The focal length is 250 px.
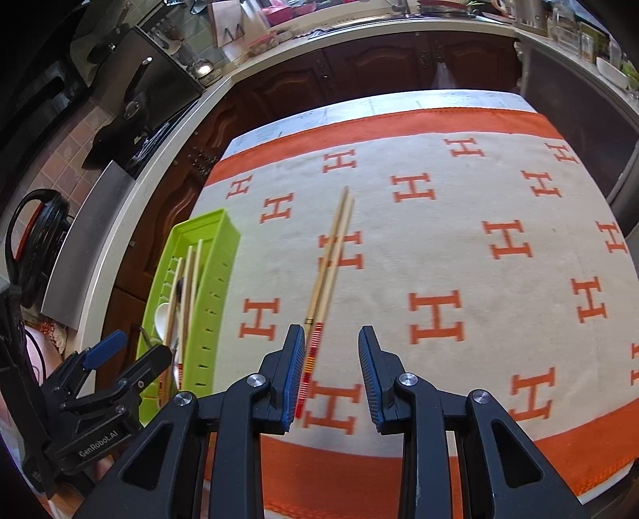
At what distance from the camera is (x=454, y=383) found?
0.165 meters

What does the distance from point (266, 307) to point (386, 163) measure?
229mm

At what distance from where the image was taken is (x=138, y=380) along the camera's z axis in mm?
111

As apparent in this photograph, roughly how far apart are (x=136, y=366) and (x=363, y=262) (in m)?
0.216

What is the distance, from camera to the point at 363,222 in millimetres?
260

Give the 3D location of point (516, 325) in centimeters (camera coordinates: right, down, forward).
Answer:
(16.0, 4.4, 16.4)

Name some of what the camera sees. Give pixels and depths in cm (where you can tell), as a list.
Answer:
- black kettle (36, 235)
- tray (223, 255): 27.9 cm

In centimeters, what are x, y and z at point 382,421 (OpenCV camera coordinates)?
(1.6, 4.6, 6.6)

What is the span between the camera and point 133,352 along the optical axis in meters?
0.353

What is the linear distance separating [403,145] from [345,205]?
13.1cm

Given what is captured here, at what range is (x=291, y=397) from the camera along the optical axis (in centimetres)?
7.8

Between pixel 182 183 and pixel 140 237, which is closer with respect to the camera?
pixel 140 237

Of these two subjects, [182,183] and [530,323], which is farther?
[182,183]

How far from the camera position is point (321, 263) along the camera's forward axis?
10.04 inches

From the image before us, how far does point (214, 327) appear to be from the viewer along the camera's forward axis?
0.254 meters

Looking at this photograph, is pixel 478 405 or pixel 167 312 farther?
pixel 167 312

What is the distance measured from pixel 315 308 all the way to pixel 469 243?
164 millimetres

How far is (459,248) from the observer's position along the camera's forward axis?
0.211 metres
